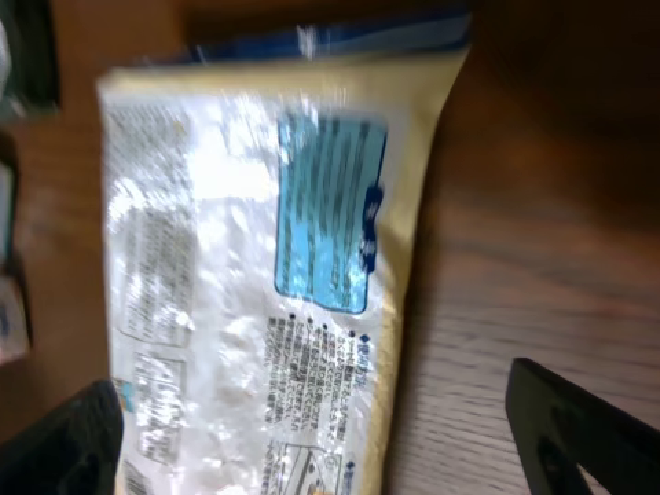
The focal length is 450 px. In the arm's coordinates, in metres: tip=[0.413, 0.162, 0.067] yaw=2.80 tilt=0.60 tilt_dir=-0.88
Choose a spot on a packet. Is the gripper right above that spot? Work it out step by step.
Packet: pixel (267, 153)
Going straight down, the gripper lands at: (381, 343)
Offset right in the image ~ -0.033 m
Offset up in the image ~ 0.056 m
Image right, in the arm's axes = (cos(yaw), sin(yaw)) = (cos(2.80), sin(2.80)) = (-0.942, 0.335)
Image up, in the arm's axes = (-sin(yaw), cos(yaw)) = (-0.335, -0.942)
Move = offset right * image right + offset up * image up = -0.033 * (-0.942, 0.335) + 0.056 * (-0.335, -0.942) = (0.012, -0.064) m
Target = tip + move = (0.413, 0.162) + (0.012, -0.064) = (0.425, 0.098) m
Length of the move = sqrt(0.012**2 + (-0.064)**2) = 0.065 m
Lined up (within 0.02 m)? 0.065 >= 0.02, so no
